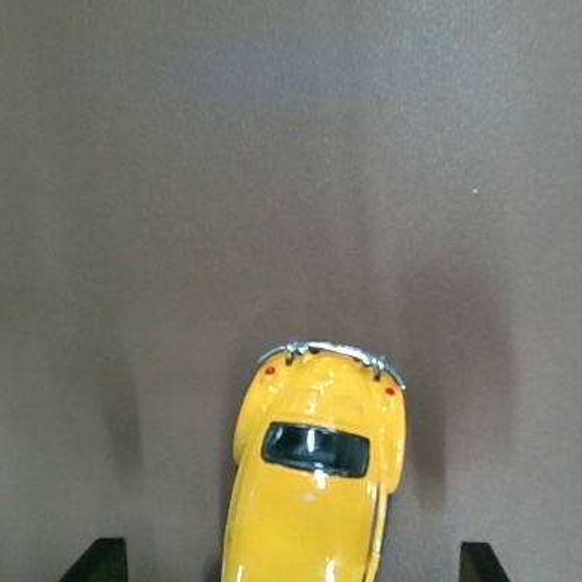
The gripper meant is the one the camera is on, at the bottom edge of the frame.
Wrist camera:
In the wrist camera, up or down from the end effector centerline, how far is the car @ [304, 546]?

Around 11 millimeters up, I think.

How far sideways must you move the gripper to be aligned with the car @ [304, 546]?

For the car @ [304, 546]: 2 millimeters right.

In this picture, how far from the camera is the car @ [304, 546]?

Somewhere near 146 millimeters.

